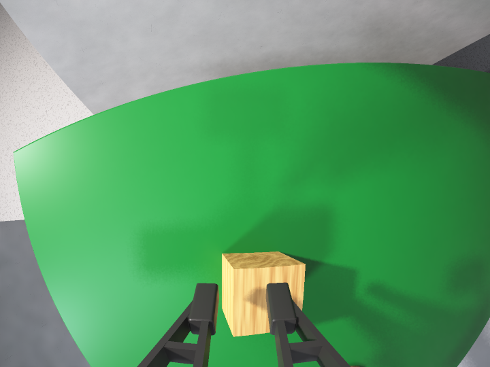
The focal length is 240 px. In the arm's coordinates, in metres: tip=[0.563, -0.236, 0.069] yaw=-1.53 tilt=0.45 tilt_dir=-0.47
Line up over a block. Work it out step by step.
Block: pixel (251, 285)
Spot straight below the gripper: (221, 260)
Error right in the picture ≈ 0.010 m
Error up in the picture ≈ -0.005 m
Picture right, in the arm's axes = (cos(yaw), sin(yaw)) = (cos(-1.53), sin(-1.53)) = (0.041, -0.999)
Picture up, in the arm's axes = (-sin(yaw), cos(yaw)) = (0.999, 0.041)
Move = error right × picture right + error up × picture up = 0.010 × (0.041, -0.999) + (-0.005) × (0.999, 0.041) = (-0.005, -0.010) m
Goal = tip + move = (0.563, -0.236) + (-0.005, -0.010) = (0.558, -0.246) m
Length of the move = √((-0.005)² + (-0.010)²) = 0.011 m
Lined up before moving (within 0.02 m)? 0.011 < 0.02, so yes
